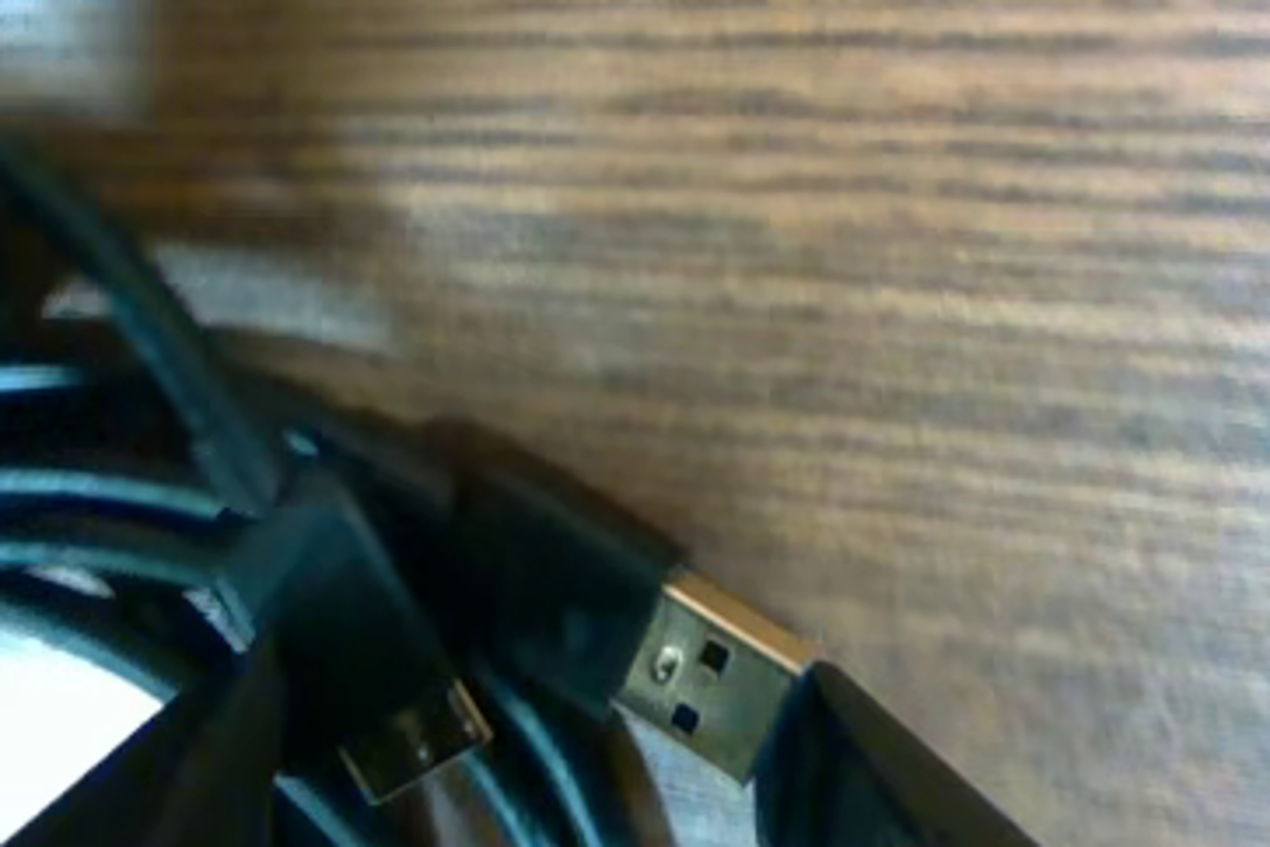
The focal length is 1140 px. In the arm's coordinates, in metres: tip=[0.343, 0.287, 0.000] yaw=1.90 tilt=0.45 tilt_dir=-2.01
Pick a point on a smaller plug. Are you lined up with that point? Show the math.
Smaller plug: pixel (418, 740)
Going straight down, the gripper lands at: (552, 683)
Offset right in the picture ≈ -0.010 m
Offset up in the picture ≈ -0.003 m
Picture right, in the arm's axes = (cos(yaw), sin(yaw)) = (cos(1.90), sin(1.90)) = (-0.323, 0.946)
Picture up, in the arm's axes = (-sin(yaw), cos(yaw)) = (-0.946, -0.323)
Move = offset right × picture right + offset up × picture up = -0.010 × (-0.323, 0.946) + (-0.003) × (-0.946, -0.323) = (0.006, -0.008) m
New position = tip + move = (0.343, 0.287) + (0.006, -0.008) = (0.349, 0.279) m
Length of the move = √(0.006² + (-0.008)²) = 0.010 m
Lined up (within 0.02 m)? 0.010 < 0.02, so yes
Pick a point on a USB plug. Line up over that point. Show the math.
USB plug: pixel (694, 666)
Going straight down, the gripper lands at: (552, 683)
Offset right in the picture ≈ 0.013 m
Offset up in the picture ≈ 0.003 m
Picture right, in the arm's axes = (cos(yaw), sin(yaw)) = (cos(1.90), sin(1.90)) = (-0.323, 0.946)
Picture up, in the arm's axes = (-sin(yaw), cos(yaw)) = (-0.946, -0.323)
Move = offset right × picture right + offset up × picture up = 0.013 × (-0.323, 0.946) + 0.003 × (-0.946, -0.323) = (-0.007, 0.011) m
New position = tip + move = (0.343, 0.287) + (-0.007, 0.011) = (0.336, 0.298) m
Length of the move = √((-0.007)² + 0.011²) = 0.013 m
Lined up already (within 0.02 m)? 0.013 < 0.02, so yes
